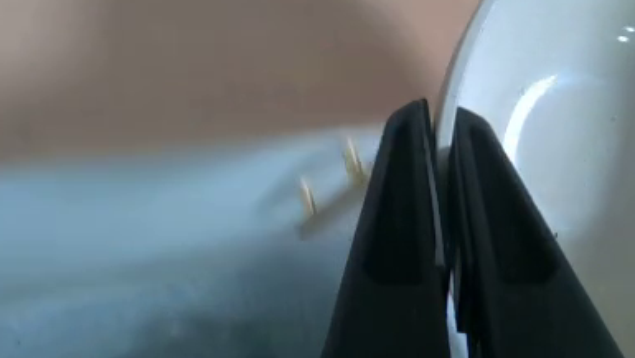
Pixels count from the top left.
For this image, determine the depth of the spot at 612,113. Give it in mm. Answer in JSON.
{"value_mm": 157}
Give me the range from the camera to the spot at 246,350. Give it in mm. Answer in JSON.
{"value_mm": 927}
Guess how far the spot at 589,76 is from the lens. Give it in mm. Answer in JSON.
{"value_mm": 154}
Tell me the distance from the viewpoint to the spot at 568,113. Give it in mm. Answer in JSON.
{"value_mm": 156}
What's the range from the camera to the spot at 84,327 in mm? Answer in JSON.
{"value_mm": 857}
